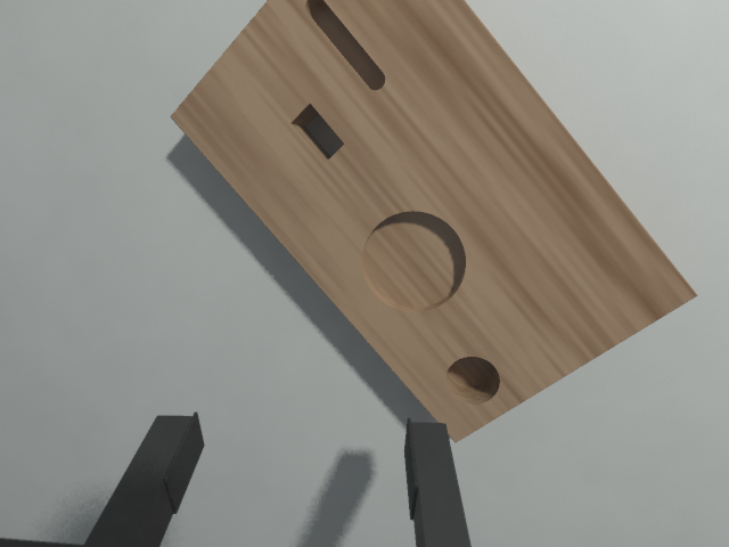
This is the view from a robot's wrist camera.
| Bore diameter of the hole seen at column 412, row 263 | 0.03 m |
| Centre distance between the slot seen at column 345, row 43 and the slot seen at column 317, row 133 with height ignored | 0.03 m |
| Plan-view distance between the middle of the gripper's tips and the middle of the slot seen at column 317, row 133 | 0.09 m |
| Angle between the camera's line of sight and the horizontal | 72 deg |
